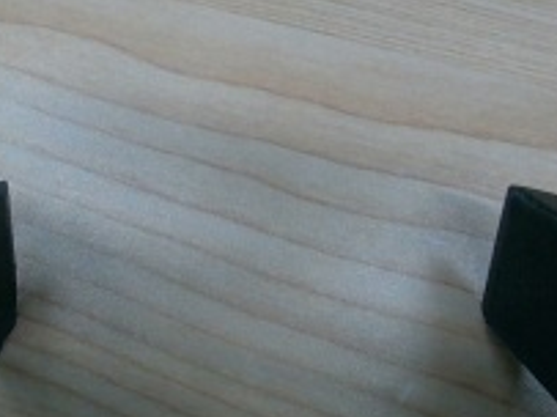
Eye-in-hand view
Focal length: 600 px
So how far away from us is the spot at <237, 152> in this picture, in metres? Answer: Approx. 0.115 m.
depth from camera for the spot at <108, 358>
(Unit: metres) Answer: Approx. 0.095 m.
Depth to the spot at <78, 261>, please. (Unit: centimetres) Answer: Approx. 10.1 cm.
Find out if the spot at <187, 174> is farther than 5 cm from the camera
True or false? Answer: True.
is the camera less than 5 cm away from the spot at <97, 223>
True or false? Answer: False.
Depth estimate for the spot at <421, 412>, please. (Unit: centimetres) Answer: Approx. 9.8 cm.
